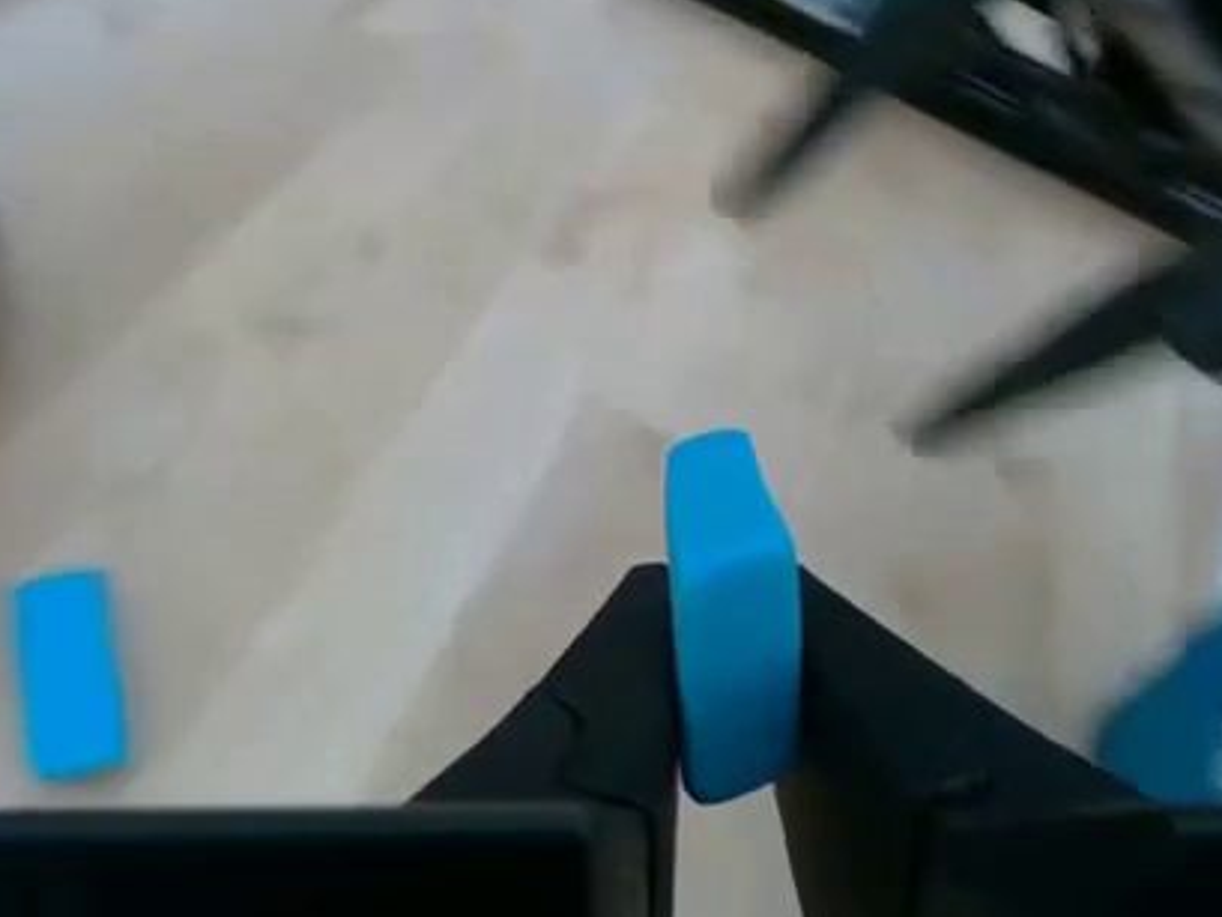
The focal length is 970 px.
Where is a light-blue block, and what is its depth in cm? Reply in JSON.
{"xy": [724, 601], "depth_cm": 8.0}
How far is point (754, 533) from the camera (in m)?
0.08
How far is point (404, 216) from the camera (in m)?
0.37
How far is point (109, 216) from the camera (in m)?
0.34
